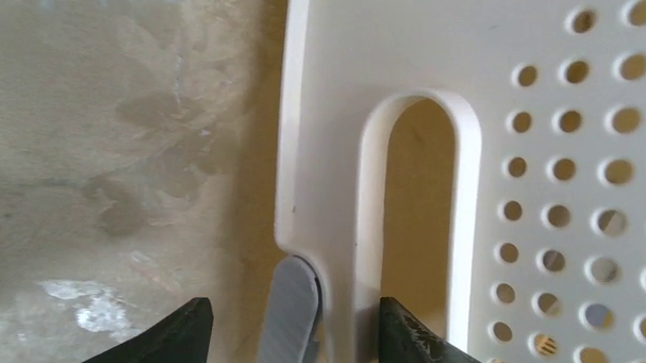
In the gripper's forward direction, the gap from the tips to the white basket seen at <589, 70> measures 38 mm.
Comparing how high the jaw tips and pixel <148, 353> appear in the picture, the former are higher.
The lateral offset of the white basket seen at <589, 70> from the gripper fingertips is 84 mm to the right.
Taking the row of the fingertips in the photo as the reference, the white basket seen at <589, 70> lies above it.
